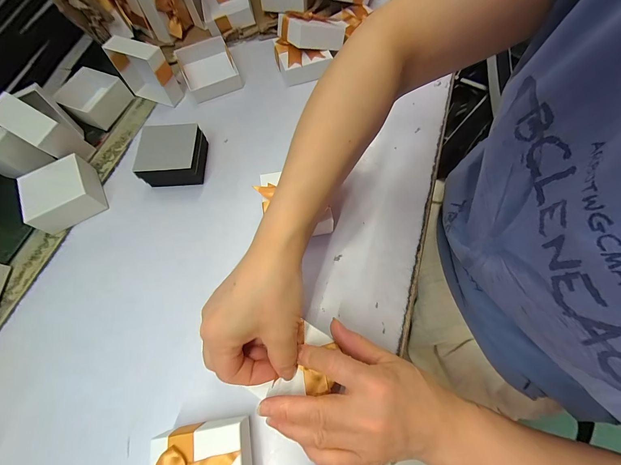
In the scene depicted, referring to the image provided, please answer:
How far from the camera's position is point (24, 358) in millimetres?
267

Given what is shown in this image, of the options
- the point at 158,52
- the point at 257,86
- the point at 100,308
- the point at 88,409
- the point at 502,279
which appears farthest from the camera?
the point at 257,86

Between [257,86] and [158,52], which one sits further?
[257,86]

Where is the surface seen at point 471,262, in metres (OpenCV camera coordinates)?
(0.139, 0.026, 0.241)

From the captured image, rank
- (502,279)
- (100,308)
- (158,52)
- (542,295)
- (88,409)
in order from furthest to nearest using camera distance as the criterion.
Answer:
(158,52), (100,308), (88,409), (502,279), (542,295)

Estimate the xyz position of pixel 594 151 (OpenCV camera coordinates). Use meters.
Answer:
(0.153, -0.044, 0.150)

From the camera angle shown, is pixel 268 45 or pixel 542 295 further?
pixel 268 45

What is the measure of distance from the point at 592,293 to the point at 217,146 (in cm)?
37.7

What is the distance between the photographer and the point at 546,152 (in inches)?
6.92

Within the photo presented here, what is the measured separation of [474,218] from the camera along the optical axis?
0.247 meters

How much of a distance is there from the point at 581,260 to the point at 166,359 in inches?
12.83

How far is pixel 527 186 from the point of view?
189 mm

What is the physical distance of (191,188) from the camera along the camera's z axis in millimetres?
345

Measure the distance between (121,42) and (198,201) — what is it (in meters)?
0.218

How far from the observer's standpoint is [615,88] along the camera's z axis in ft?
0.461

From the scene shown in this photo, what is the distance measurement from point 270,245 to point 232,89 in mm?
313

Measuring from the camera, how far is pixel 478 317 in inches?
11.09

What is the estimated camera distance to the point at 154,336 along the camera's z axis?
278mm

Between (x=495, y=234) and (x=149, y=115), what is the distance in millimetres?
438

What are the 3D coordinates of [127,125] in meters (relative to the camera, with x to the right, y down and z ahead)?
(-0.251, -0.147, 0.384)

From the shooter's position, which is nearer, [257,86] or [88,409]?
[88,409]

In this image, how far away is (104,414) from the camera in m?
0.254

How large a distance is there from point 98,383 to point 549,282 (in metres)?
0.373
